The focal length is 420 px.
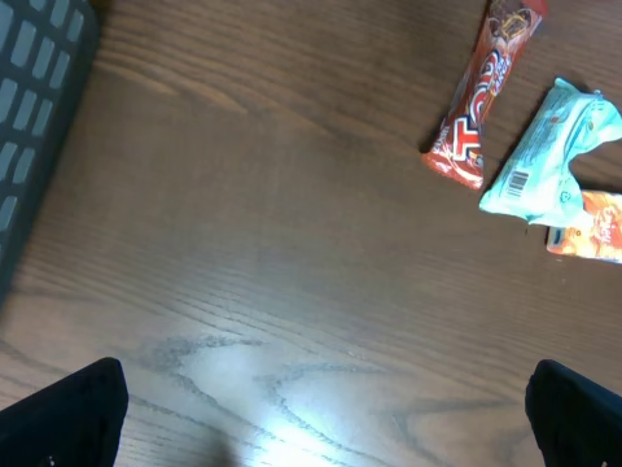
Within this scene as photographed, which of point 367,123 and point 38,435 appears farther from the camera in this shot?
point 367,123

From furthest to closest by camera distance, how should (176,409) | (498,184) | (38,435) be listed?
(176,409) > (498,184) > (38,435)

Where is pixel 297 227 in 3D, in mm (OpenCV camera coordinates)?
(-11, -5, 360)

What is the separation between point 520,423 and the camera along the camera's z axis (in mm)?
359

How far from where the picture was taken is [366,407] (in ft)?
1.183

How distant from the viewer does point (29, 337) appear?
363mm

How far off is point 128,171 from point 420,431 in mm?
335

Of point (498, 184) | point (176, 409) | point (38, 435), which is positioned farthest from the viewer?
point (176, 409)

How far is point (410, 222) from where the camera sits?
0.360 m

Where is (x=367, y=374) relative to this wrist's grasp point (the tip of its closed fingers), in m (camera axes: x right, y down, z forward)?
(0.046, 0.087, 0.265)

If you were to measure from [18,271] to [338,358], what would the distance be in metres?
0.281

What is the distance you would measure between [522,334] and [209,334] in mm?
271

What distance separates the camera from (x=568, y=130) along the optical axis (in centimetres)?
31.2

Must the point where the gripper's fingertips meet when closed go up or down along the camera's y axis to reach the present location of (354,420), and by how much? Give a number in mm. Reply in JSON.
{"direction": "down", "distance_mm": 128}

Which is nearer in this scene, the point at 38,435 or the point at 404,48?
the point at 38,435

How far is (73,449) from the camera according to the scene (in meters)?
0.082

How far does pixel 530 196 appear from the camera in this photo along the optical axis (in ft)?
1.062

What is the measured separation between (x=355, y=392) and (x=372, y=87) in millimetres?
262

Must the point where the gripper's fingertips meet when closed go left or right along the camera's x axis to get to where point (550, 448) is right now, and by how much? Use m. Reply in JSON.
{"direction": "right", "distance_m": 0.047}

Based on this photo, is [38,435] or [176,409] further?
[176,409]

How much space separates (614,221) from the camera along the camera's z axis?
329mm

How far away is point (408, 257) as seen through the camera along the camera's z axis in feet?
1.180

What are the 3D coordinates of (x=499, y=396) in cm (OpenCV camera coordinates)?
(16.5, 14.2, 35.9)

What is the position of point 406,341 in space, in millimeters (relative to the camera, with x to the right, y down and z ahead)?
(82, 93, 360)

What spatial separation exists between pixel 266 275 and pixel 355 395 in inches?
5.06

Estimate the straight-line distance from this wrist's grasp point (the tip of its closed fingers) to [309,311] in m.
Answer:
0.267

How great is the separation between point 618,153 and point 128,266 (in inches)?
17.20
